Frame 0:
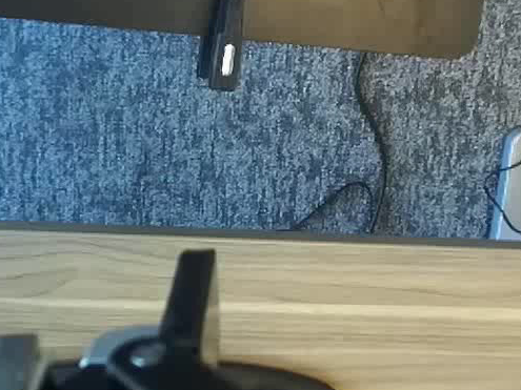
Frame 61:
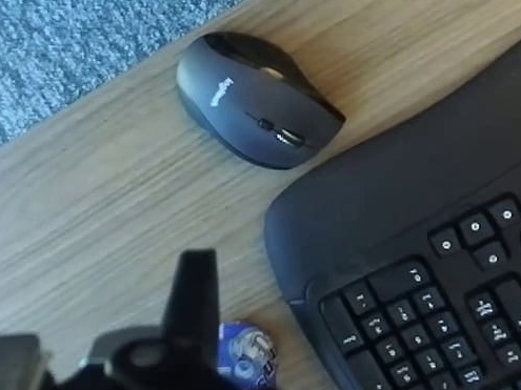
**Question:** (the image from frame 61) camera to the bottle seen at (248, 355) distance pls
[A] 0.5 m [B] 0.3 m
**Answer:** A

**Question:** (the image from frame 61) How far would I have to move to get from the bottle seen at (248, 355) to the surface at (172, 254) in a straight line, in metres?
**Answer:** 0.1 m

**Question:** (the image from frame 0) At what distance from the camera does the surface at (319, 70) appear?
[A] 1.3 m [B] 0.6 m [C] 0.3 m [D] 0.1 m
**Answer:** A

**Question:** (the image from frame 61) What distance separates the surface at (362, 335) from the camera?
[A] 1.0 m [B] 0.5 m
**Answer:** B

